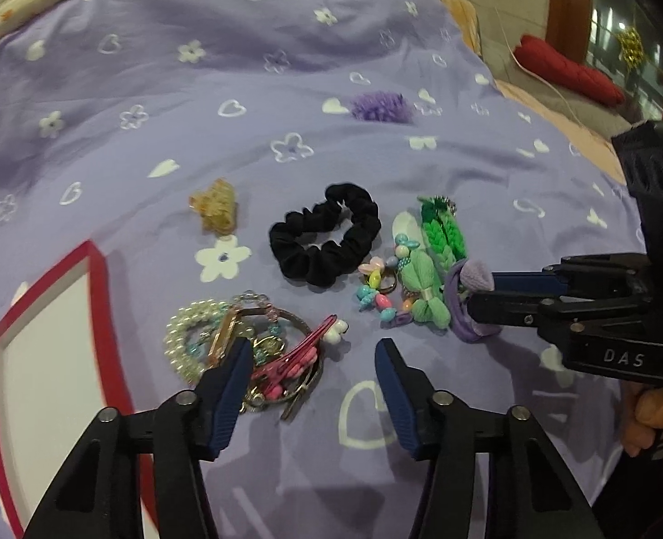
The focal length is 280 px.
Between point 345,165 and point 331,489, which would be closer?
point 331,489

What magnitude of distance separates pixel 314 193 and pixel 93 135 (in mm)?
342

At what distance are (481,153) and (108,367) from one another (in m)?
0.40

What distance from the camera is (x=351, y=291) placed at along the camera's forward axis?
18.3 cm

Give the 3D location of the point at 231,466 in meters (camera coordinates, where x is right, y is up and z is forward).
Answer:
(-0.051, -0.105, 0.115)

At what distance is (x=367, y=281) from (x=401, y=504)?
13.9cm

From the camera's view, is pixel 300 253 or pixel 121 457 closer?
pixel 121 457

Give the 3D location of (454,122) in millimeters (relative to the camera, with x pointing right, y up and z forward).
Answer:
(182, 213, 341)

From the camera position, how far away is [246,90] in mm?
344

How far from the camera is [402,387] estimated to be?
0.09m

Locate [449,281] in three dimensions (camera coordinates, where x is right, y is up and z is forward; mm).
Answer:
(71, -7, 159)

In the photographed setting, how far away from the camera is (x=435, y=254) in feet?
0.59

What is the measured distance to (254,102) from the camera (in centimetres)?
33.5

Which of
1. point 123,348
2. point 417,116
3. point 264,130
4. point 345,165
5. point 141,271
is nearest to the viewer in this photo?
point 123,348

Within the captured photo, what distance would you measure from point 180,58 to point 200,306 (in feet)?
1.32

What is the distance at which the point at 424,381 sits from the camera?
0.289 feet

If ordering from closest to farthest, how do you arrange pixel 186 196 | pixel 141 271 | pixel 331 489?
1. pixel 331 489
2. pixel 141 271
3. pixel 186 196

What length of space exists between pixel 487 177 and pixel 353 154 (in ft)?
0.49

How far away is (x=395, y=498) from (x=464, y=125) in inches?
17.31

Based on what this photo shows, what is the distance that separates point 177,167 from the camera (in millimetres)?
254

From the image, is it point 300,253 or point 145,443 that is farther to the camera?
point 300,253

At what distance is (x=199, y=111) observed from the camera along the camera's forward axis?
314 mm

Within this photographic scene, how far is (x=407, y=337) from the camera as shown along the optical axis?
0.16 metres
